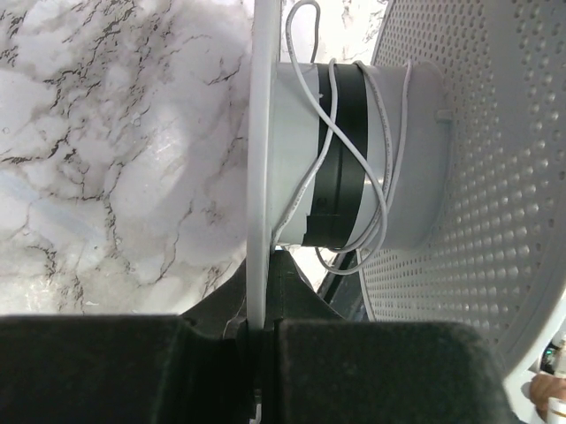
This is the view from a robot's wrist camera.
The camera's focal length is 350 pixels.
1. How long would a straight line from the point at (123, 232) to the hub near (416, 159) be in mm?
156 mm
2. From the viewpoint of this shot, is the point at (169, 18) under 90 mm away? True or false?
false
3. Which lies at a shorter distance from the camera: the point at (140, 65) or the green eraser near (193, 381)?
No green eraser in view, so I can't say.
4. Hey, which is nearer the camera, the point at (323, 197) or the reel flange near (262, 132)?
the reel flange near (262, 132)
